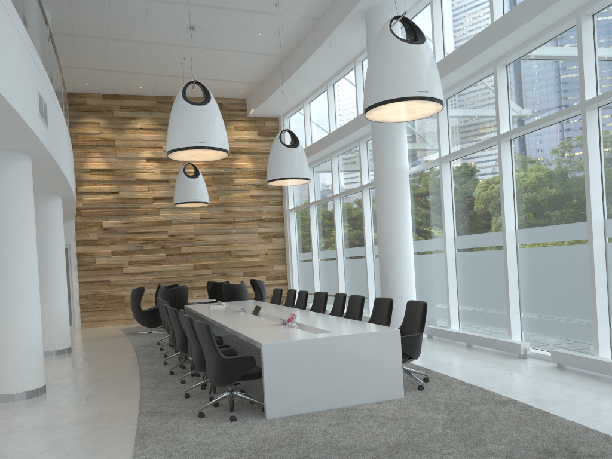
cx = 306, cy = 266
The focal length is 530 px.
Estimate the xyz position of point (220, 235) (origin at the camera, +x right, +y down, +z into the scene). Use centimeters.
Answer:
(-261, -95, 1626)

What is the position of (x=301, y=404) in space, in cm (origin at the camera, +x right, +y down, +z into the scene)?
(-4, 136, 521)

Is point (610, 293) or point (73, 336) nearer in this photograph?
point (610, 293)

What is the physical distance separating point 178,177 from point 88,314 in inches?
204

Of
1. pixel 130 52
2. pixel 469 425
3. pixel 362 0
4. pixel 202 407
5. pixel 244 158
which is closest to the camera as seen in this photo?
pixel 469 425

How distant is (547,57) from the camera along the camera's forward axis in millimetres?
6987

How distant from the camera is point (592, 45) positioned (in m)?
6.25

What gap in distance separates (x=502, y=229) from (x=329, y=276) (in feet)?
23.7

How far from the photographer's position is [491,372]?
21.7 feet

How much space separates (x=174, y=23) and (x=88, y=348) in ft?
23.0

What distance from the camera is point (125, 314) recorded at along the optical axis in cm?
1541

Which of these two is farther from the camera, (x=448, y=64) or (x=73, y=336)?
(x=73, y=336)

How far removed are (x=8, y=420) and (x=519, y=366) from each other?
19.8 feet

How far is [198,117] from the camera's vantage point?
711cm

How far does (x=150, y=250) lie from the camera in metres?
15.6

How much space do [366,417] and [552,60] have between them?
17.2 ft

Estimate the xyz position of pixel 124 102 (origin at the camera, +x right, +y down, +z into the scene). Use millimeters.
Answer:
(-5304, -4772, 15448)

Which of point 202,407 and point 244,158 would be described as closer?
point 202,407

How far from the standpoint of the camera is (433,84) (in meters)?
5.50

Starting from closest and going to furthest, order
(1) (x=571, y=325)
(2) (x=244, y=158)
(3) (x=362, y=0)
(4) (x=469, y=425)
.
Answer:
1. (4) (x=469, y=425)
2. (1) (x=571, y=325)
3. (3) (x=362, y=0)
4. (2) (x=244, y=158)

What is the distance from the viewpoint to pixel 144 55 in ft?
41.9

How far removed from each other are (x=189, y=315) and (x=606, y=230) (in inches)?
313

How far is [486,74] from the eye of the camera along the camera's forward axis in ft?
26.6
